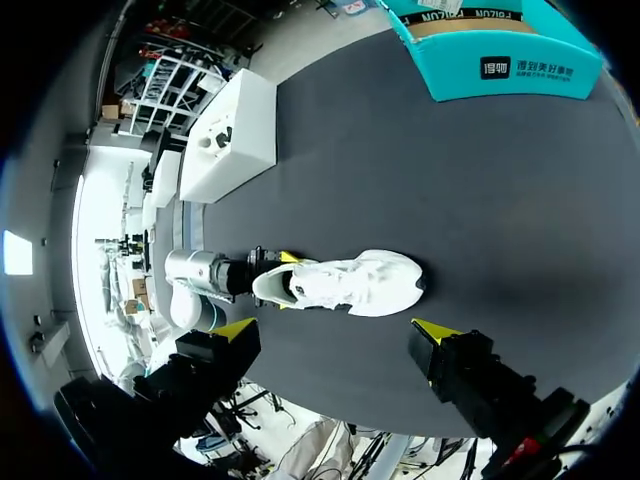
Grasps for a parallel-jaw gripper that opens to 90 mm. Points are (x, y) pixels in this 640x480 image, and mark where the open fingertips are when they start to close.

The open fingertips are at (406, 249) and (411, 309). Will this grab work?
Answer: No

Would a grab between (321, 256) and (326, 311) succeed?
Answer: Yes

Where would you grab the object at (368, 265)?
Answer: [[328, 255], [332, 311]]

